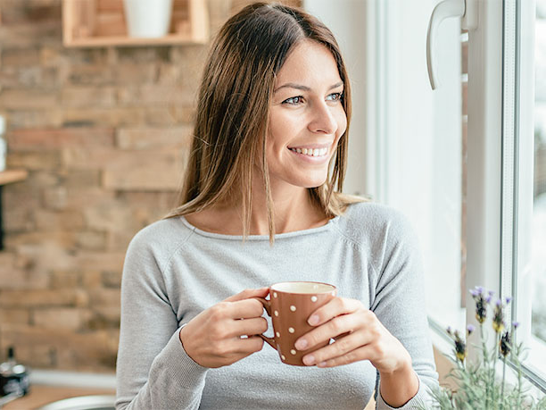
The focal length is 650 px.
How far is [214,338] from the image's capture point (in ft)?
2.67

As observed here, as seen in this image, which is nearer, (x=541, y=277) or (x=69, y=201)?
(x=541, y=277)

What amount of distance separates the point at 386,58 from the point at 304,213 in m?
0.87

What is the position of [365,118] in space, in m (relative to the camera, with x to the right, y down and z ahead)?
(0.28, -0.26, 1.92)

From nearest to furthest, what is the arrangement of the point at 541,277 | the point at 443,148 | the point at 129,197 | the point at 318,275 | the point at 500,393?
the point at 500,393 < the point at 541,277 < the point at 318,275 < the point at 443,148 < the point at 129,197

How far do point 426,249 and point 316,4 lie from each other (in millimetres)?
825

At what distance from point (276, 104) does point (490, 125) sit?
0.33 metres

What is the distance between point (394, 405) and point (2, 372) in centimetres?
197

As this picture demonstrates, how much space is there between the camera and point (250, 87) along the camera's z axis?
1027 millimetres

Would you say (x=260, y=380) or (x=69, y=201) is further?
(x=69, y=201)

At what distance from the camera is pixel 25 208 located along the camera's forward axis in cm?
253

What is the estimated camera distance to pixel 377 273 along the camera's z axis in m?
1.09

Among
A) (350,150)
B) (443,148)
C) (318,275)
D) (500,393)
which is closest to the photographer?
(500,393)

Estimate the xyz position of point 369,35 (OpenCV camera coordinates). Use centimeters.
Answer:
(29, -51, 192)

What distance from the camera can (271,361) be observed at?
1.06 m

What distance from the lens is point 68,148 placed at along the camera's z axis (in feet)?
8.11

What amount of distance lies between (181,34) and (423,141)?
995 millimetres

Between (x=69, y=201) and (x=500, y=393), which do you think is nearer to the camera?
(x=500, y=393)

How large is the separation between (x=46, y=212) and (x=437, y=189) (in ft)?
5.17

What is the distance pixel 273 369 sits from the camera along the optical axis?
1.05 m

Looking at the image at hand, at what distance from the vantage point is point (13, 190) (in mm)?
2522

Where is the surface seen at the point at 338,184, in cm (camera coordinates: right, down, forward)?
(12, -4, 122)

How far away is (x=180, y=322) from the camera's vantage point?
112 cm
